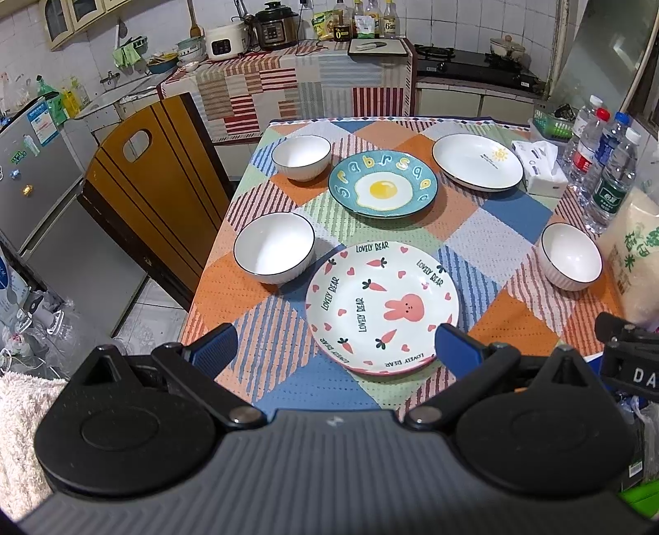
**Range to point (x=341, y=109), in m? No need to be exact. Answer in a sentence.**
That's 1.4m.

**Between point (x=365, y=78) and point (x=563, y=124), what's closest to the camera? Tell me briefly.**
point (x=563, y=124)

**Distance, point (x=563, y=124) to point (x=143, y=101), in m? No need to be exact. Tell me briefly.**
roughly 2.0m

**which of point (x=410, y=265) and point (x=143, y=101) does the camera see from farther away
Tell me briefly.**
Point (x=143, y=101).

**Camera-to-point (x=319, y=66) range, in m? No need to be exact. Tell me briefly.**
Roughly 1.3m.

